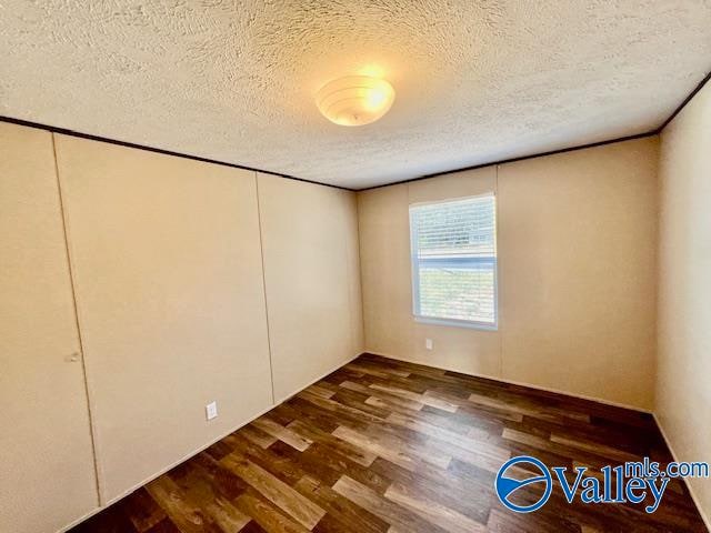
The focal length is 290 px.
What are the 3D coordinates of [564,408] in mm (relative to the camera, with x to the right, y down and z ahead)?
(1804, 1220, 2459)

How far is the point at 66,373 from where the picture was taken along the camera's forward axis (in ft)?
5.27

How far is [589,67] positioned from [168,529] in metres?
3.15

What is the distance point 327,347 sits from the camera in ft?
11.2

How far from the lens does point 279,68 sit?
1.18 meters

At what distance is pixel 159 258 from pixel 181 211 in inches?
15.0

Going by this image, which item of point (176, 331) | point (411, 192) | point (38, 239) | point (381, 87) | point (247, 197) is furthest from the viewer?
point (411, 192)

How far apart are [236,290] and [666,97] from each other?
3.12 metres

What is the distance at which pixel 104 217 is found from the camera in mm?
1766

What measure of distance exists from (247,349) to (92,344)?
41.9 inches

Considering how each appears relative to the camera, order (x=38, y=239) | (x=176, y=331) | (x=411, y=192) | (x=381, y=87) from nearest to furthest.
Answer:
1. (x=381, y=87)
2. (x=38, y=239)
3. (x=176, y=331)
4. (x=411, y=192)

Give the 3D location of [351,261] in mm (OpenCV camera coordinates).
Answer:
(-52, -66, 3787)

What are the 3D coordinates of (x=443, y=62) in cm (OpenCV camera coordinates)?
(37, -86, 120)

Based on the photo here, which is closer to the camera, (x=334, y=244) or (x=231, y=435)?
(x=231, y=435)

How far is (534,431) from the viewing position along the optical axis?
2.20 m

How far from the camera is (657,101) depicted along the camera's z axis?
165 centimetres

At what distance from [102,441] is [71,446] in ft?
0.47

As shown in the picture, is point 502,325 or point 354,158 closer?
point 354,158

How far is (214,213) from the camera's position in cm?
232

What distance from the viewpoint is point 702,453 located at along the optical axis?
1.48 m

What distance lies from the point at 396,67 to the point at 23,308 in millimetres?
2180

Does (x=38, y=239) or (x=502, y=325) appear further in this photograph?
(x=502, y=325)

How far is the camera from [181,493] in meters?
1.81
